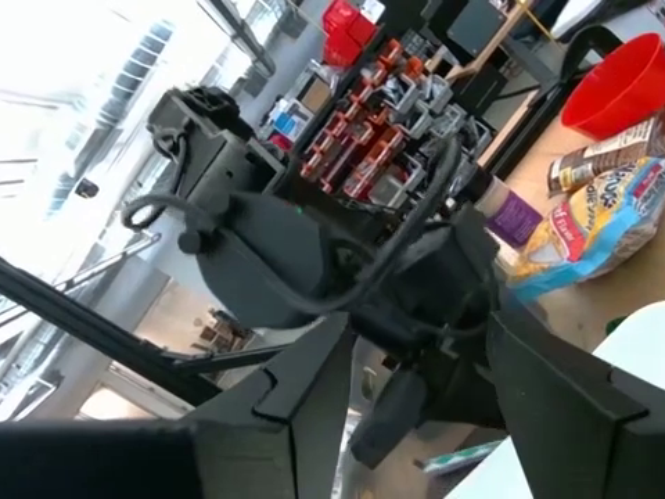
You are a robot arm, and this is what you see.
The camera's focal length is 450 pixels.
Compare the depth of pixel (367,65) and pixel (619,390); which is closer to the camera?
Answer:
pixel (619,390)
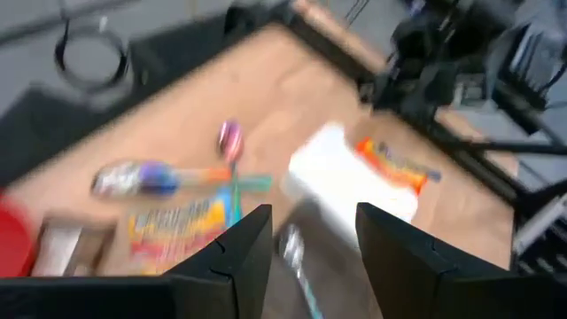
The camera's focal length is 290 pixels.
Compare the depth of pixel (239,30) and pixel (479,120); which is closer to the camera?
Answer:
pixel (239,30)
